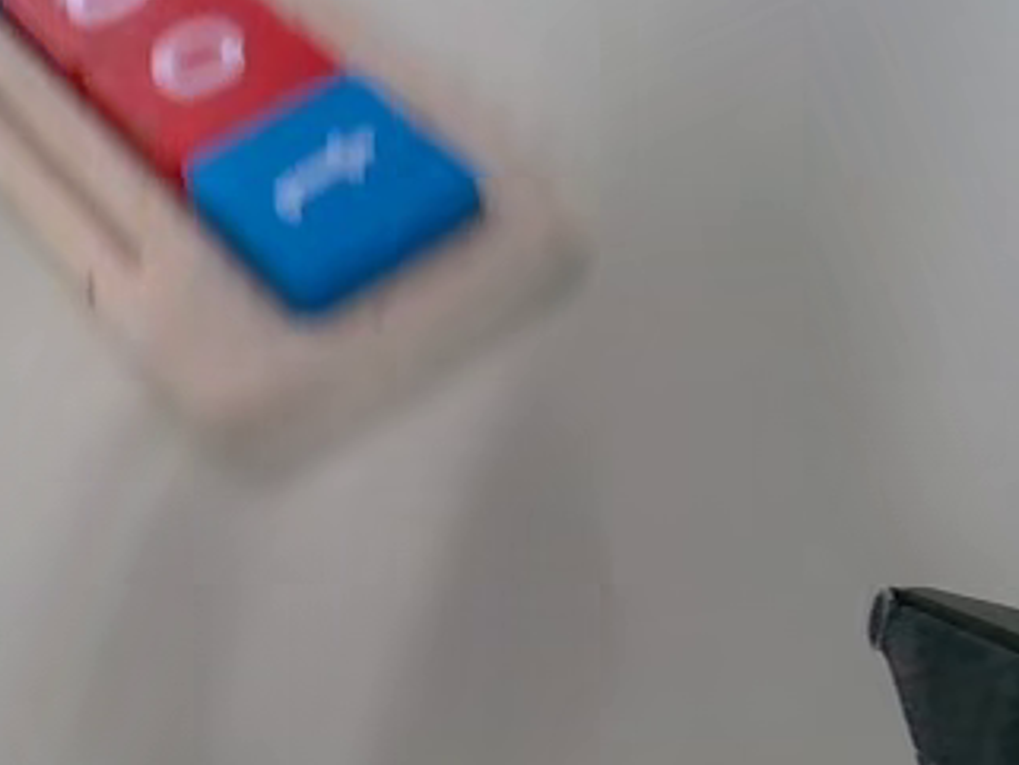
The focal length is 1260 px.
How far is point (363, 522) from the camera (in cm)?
16.6
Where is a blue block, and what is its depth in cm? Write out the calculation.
Pixel: (328, 192)
Edges: (239, 249), (420, 130)
Size in pixels = √((420 - 239)² + (249 - 130)²) = 217 px
True size ≈ 3.4 cm
Distance from the camera = focal length · true size / size in pixels = 1260 · 3.4 / 217 = 19.7 cm
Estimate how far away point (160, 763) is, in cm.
15.2
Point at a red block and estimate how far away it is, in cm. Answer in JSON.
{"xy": [166, 42], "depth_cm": 21.3}
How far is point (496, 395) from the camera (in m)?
0.17
